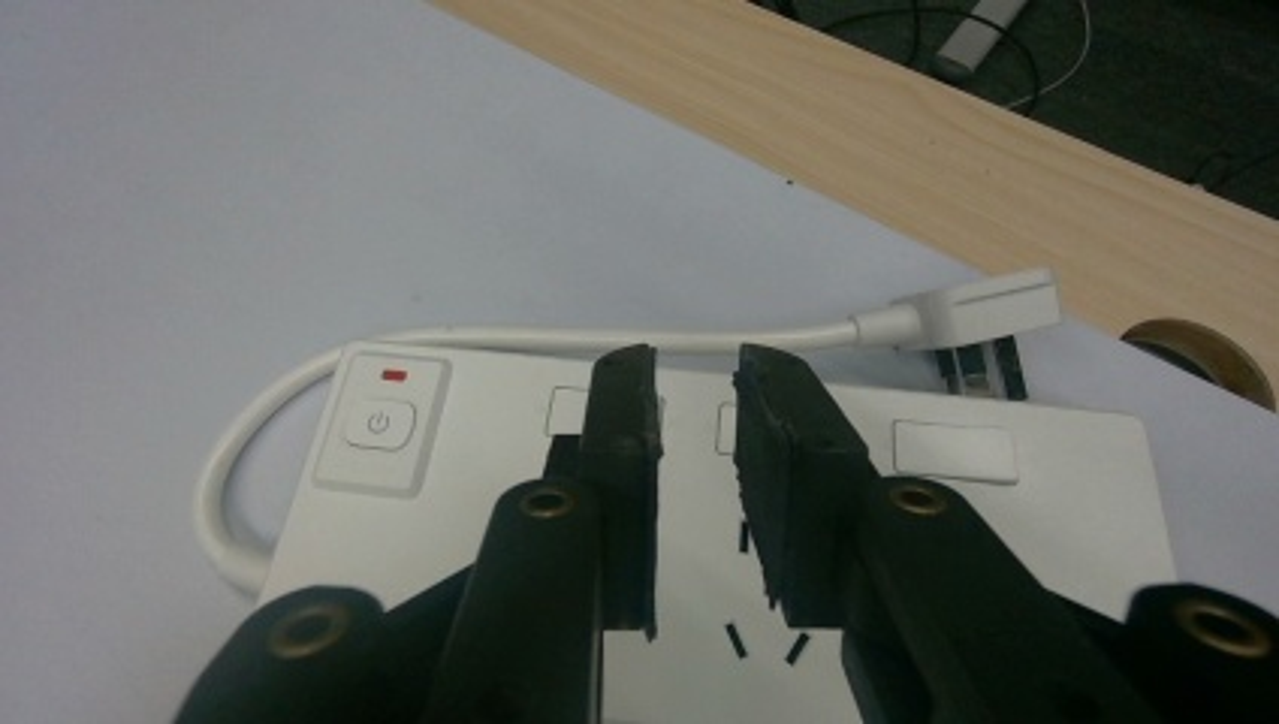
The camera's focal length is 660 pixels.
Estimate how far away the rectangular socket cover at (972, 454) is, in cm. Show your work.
Actual span: about 2.9 cm
Endpoints: (895, 447), (1015, 458)
Span in pixels = sqrt((1015 - 895)^2 + (458 - 447)^2) = 121 px
Distance = focal length * actual span / span in pixels = 660 * 2.9 / 121 = 15.8 cm
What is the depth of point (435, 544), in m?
0.16
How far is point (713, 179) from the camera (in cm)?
23.4
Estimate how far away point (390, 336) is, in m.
0.20
